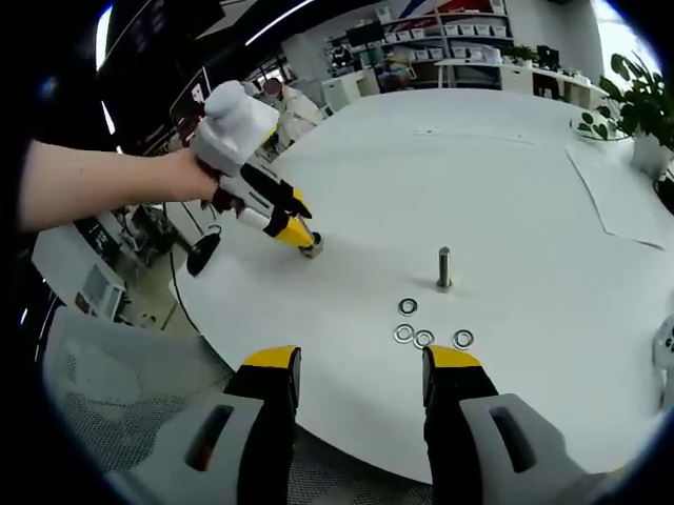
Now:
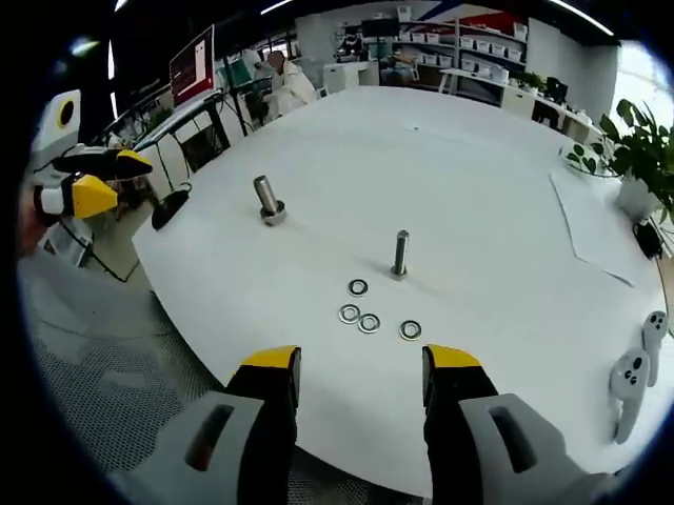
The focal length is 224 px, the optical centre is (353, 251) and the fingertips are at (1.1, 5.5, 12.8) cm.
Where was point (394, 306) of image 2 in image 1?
[445, 319]
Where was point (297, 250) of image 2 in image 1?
[342, 279]
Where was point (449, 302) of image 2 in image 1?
[496, 306]
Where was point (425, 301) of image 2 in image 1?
[475, 309]
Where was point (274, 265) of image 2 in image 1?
[321, 297]
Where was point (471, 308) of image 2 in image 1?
[517, 309]
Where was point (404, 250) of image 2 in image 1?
[448, 266]
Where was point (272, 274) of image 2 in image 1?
[321, 306]
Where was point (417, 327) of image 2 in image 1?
[469, 336]
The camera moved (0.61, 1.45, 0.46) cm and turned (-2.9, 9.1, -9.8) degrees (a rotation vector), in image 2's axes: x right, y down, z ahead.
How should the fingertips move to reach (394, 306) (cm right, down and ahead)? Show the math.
In image 1: (445, 319)
Lens distortion: small
With the camera's turn undone = (445, 319) rotated by (2.9, -9.1, 9.8) degrees = (394, 315)
Shift in y = 315 − 306 = 9 px, too small to triangulate
Depth by eye ≈ 20.1 cm
Right of the camera ≈ 3.8 cm
Down from the camera ≈ 5.1 cm
Offset = (right, down, depth) − fingertips = (3.8, 5.1, 20.1) − (1.1, 5.5, 12.8) = (2.7, -0.4, 7.3) cm
Between the fingers? no
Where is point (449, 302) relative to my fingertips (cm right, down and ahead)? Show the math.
In image 1: (496, 306)
Lens distortion: too large to triangulate
Depth by eye ≈ 19.7 cm
Right of the camera ≈ 9.2 cm
Down from the camera ≈ 4.9 cm
Offset = (right, down, depth) − fingertips = (9.2, 4.9, 19.7) − (1.1, 5.5, 12.8) = (8.1, -0.6, 6.9) cm
Between the fingers? no
